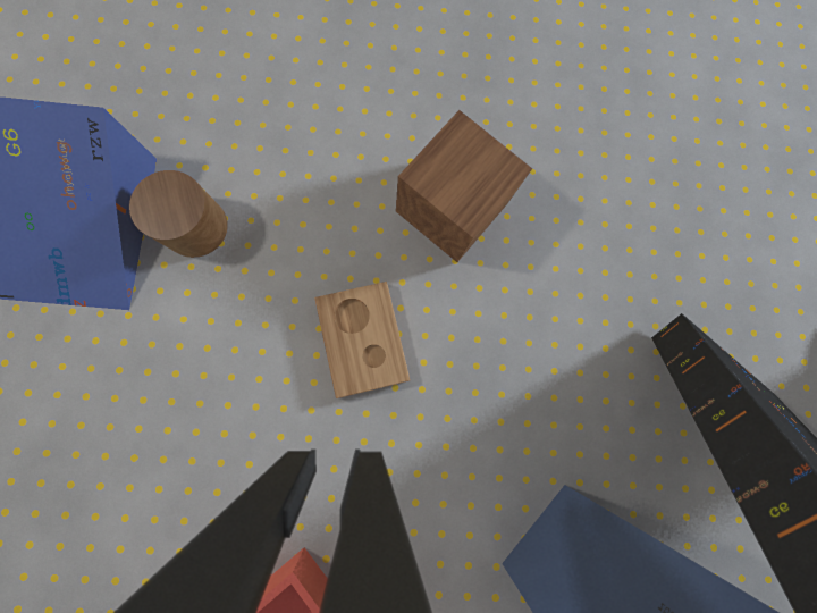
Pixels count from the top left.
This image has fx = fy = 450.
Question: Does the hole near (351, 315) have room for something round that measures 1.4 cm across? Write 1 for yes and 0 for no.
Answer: 1

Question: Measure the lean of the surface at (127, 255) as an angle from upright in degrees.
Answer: ~1 degree

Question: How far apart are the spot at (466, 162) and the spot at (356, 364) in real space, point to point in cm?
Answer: ~14.3 cm

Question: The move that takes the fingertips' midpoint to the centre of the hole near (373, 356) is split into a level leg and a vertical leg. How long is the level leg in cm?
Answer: ~4.0 cm

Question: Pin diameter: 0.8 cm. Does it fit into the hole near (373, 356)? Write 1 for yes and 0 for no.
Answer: 1

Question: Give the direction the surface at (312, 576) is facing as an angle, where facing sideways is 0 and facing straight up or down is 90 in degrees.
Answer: ~0 degrees

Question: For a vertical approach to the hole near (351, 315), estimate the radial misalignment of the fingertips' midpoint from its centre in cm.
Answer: ~6.6 cm

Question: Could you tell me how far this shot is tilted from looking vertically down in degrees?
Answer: ~9 degrees

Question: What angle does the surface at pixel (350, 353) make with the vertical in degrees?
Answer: ~90 degrees

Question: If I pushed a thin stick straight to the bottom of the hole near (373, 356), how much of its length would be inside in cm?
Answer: ~0.5 cm

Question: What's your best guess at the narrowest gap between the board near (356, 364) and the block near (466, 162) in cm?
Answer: ~4.4 cm

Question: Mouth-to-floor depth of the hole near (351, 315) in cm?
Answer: ~0.6 cm

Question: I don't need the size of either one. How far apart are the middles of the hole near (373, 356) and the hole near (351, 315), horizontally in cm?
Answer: ~3.0 cm

